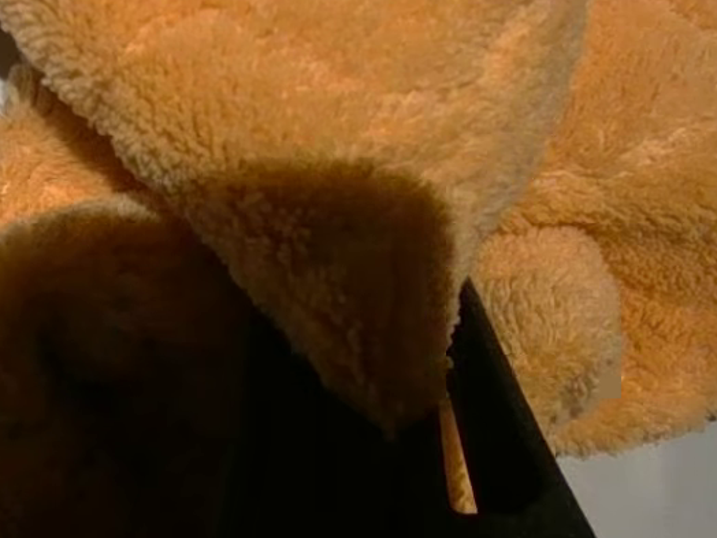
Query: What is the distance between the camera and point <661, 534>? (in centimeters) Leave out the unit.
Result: 15.5
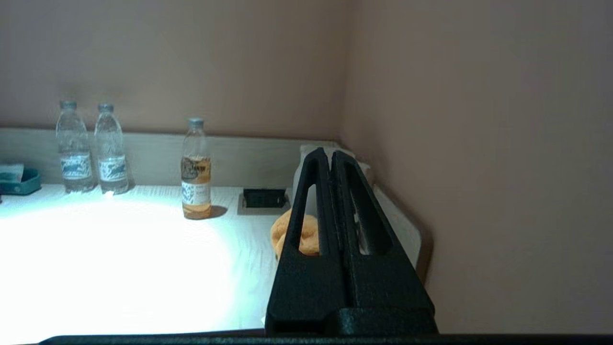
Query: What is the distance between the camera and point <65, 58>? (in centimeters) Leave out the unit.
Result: 76.0
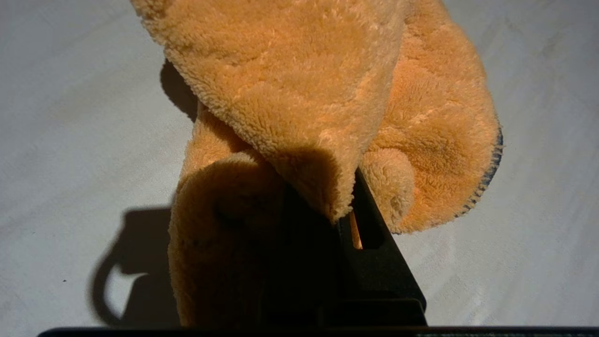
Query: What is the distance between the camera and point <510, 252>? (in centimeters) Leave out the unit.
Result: 20.0
